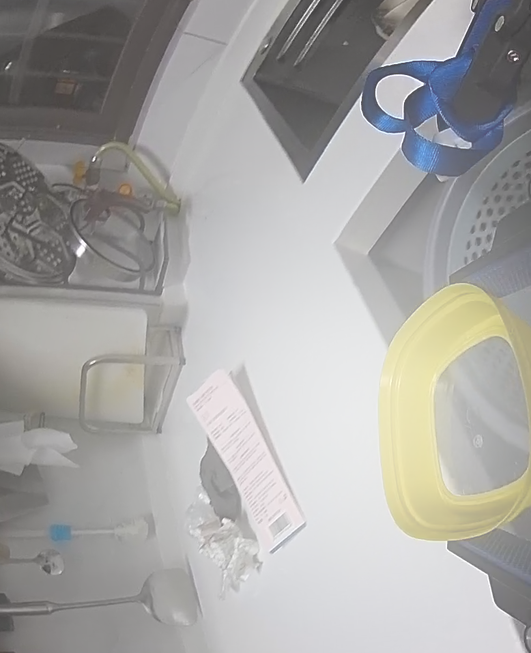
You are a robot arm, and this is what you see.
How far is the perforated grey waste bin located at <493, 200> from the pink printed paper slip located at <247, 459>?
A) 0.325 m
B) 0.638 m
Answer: A
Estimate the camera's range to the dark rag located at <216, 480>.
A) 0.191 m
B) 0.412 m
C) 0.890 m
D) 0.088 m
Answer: B
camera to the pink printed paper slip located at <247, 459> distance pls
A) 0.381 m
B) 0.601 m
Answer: A
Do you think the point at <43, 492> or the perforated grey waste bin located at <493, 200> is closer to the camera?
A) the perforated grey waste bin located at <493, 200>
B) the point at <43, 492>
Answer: A
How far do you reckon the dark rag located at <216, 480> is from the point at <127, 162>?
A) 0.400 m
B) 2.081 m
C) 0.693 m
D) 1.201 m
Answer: C
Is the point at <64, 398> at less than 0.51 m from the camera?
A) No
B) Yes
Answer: A
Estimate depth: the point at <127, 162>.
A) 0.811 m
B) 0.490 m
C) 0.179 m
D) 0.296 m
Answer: A
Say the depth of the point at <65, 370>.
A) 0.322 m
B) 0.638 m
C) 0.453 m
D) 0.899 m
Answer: B
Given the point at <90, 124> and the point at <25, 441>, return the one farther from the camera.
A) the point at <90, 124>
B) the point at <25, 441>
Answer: A
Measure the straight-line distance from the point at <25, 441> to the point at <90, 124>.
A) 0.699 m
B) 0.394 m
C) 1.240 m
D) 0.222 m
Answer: A
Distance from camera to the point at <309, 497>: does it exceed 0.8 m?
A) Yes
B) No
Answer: B
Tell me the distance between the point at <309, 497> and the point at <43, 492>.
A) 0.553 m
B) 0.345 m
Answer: A
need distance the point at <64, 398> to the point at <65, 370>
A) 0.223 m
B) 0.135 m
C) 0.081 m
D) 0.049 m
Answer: C
